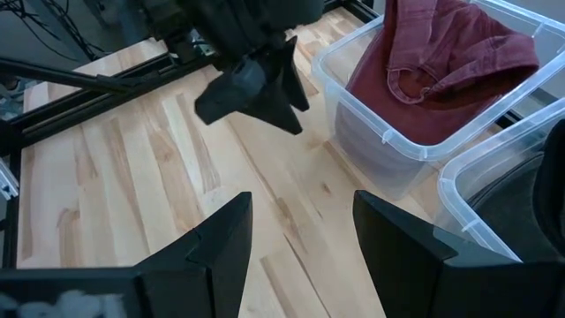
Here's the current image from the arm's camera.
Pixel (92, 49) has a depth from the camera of 1.450 metres.
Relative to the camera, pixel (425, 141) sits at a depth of 0.342 metres.
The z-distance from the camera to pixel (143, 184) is 0.461 metres.
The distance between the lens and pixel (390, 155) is 0.340 metres.
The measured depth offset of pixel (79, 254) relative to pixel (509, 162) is 0.121 metres.
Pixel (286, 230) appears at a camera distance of 0.389 metres.
